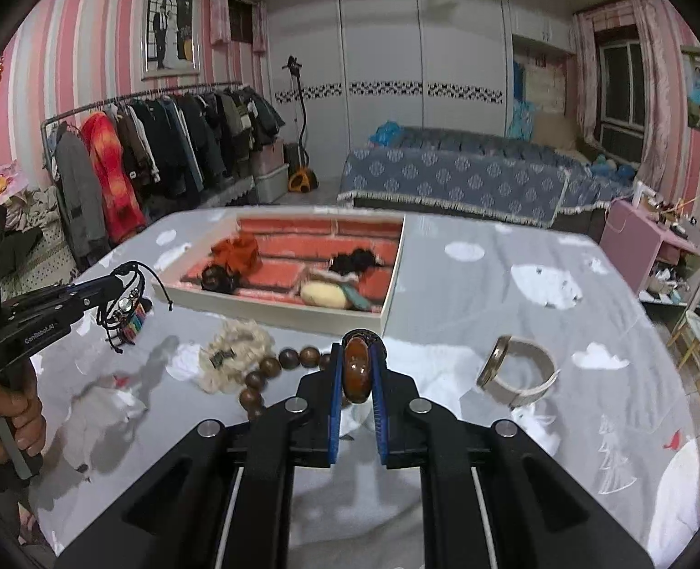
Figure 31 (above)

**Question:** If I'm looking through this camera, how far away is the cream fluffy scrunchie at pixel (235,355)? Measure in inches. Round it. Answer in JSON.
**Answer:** {"answer_in": 10}

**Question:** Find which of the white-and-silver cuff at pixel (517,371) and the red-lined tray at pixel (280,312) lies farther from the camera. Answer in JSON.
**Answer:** {"answer": "red-lined tray"}

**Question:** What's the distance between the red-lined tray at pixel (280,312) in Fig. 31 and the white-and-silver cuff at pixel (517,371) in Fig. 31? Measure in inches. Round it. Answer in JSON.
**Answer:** {"answer_in": 9}

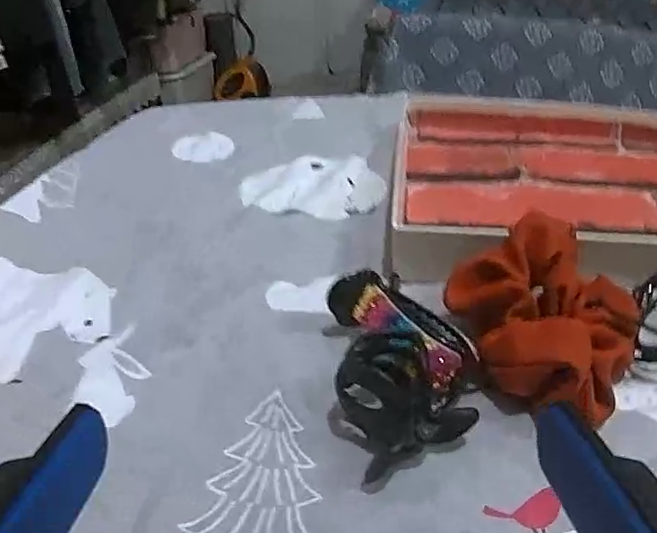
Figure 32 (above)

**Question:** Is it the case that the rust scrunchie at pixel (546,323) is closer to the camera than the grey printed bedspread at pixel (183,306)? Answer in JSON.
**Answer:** {"answer": true}

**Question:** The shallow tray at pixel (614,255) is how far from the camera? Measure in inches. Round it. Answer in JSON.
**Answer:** {"answer_in": 10}

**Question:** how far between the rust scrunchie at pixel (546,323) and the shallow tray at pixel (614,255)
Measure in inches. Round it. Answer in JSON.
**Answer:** {"answer_in": 4}

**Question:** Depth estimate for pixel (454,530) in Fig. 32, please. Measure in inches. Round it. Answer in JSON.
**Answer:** {"answer_in": 6}

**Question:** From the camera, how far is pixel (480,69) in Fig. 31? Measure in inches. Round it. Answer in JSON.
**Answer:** {"answer_in": 90}

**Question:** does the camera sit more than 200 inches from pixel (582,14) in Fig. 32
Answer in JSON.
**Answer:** {"answer": false}

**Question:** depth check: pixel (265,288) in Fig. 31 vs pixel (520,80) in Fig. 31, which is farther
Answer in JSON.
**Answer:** {"answer": "pixel (520,80) in Fig. 31"}

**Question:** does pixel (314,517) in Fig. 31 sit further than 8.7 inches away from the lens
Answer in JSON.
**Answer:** {"answer": false}

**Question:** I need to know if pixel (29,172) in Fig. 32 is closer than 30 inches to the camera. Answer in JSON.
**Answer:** {"answer": false}

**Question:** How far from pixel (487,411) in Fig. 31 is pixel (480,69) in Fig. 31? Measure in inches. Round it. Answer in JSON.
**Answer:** {"answer_in": 142}

